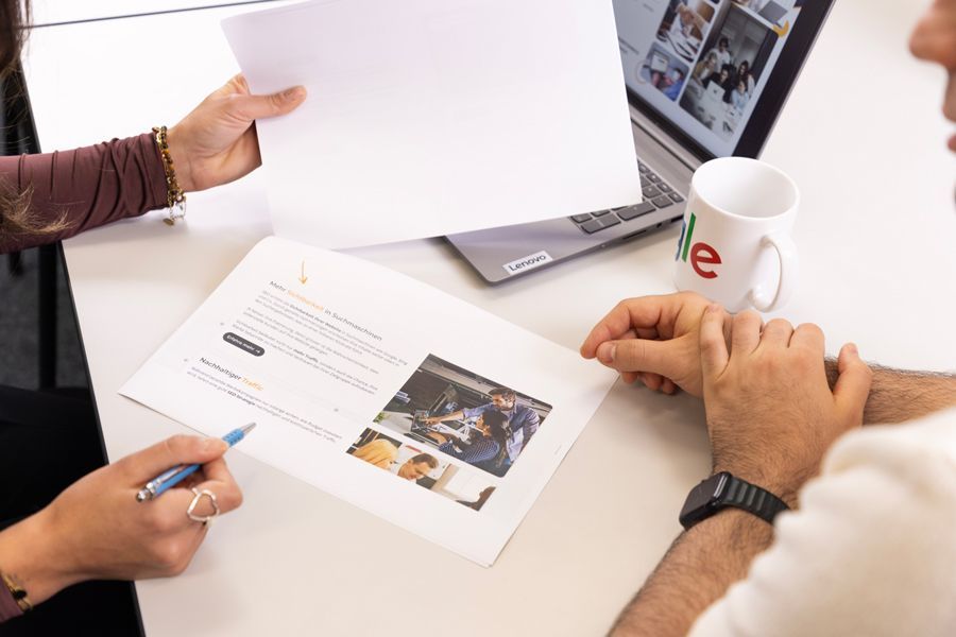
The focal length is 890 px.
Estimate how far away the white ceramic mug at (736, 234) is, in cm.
89.2
